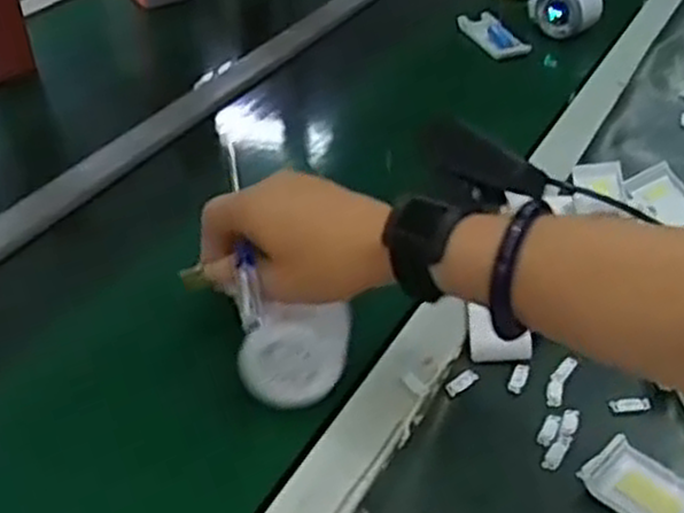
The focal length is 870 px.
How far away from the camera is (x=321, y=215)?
1.502 ft

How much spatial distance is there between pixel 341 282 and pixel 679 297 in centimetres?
17.6

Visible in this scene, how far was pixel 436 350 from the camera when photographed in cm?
55.7

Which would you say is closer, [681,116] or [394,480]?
[394,480]

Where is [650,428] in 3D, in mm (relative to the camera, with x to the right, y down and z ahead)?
(181, 101, 502)

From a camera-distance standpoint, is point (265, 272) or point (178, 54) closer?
point (265, 272)

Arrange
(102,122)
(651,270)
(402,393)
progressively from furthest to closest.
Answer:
(102,122) > (402,393) > (651,270)

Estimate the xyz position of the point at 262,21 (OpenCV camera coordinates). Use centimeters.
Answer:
(-11.5, -34.0, 125.8)

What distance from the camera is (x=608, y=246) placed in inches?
14.37

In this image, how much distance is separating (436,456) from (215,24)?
0.90m

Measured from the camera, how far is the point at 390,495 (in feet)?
1.56

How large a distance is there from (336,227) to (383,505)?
5.91 inches

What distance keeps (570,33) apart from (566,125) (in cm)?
20.1

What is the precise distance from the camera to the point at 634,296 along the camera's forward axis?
1.196 feet

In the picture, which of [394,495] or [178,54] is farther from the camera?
[178,54]

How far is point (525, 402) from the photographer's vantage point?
0.53 metres

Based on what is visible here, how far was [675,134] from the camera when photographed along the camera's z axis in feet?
2.50

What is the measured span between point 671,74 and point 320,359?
0.52m

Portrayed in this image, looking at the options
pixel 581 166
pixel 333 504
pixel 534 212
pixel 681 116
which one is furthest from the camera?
pixel 681 116

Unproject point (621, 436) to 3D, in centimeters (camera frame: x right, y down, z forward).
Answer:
(15.7, 10.2, 48.4)

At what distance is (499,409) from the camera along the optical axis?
1.724 ft

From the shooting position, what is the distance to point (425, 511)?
467 millimetres

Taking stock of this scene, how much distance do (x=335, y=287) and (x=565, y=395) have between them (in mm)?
172
